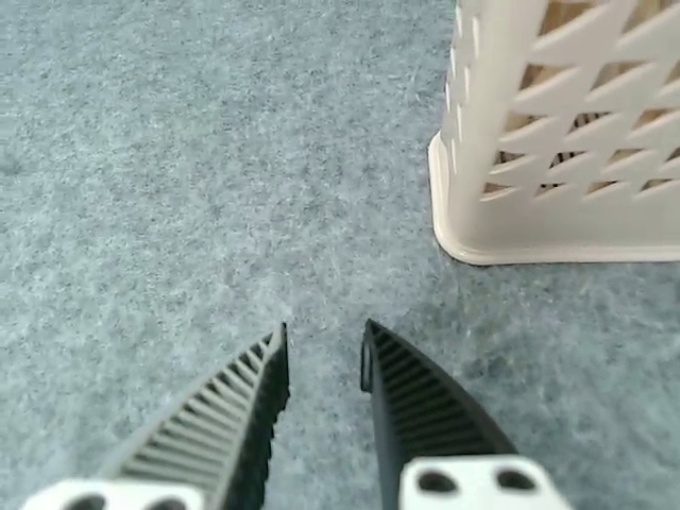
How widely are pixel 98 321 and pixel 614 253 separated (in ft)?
0.666

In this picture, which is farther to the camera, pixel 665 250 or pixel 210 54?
pixel 210 54

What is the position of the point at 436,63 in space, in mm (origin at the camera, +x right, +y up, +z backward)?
(50, 91, -234)

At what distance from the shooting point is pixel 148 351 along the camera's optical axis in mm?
187

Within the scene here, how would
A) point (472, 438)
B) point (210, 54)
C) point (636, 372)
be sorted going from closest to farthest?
point (472, 438) → point (636, 372) → point (210, 54)

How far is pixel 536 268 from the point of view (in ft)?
0.615

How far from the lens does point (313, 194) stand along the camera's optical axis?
20.8cm

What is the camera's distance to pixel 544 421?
16.6cm

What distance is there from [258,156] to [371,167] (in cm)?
5.1

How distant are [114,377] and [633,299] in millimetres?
197

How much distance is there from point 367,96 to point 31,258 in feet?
0.545

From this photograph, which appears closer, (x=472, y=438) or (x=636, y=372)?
(x=472, y=438)

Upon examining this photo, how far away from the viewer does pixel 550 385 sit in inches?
6.71

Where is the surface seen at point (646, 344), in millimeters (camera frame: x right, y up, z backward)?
(113, -33, -173)

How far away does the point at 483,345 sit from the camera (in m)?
0.177

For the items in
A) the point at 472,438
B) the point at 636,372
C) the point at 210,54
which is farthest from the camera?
the point at 210,54

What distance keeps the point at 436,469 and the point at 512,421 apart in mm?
102

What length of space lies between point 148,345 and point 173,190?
0.226 ft

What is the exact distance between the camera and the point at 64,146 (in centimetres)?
23.6

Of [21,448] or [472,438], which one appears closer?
[472,438]

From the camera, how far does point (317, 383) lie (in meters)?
0.177

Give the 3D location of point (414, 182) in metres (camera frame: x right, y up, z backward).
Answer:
(0.036, 0.030, -0.208)

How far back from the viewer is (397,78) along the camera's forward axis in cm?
23.2
